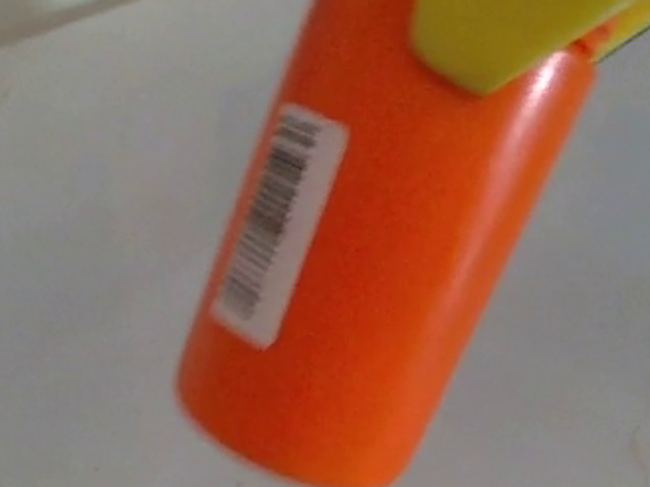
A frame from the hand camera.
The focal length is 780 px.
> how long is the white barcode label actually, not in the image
1.6 inches.
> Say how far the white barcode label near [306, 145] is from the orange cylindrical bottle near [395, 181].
0.7 inches.
